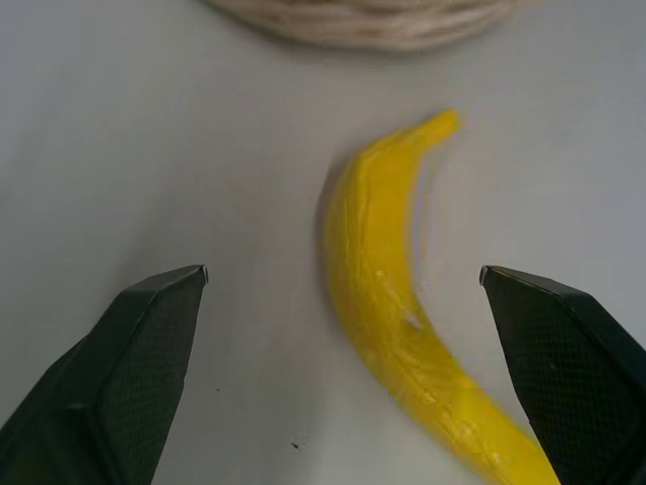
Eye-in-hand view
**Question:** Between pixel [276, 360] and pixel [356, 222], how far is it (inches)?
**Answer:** Pixel [356, 222] and pixel [276, 360] sit about 2.3 inches from each other.

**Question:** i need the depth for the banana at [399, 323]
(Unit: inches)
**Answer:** In this image, the depth of the banana at [399, 323] is roughly 5.2 inches.

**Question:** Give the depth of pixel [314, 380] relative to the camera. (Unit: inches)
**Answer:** In camera coordinates, pixel [314, 380] has a depth of 5.7 inches.

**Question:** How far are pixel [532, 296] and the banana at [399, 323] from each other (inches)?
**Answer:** As the crow flies, pixel [532, 296] to the banana at [399, 323] is 2.2 inches.

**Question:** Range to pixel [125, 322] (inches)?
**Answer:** Pixel [125, 322] has a depth from the camera of 2.5 inches.

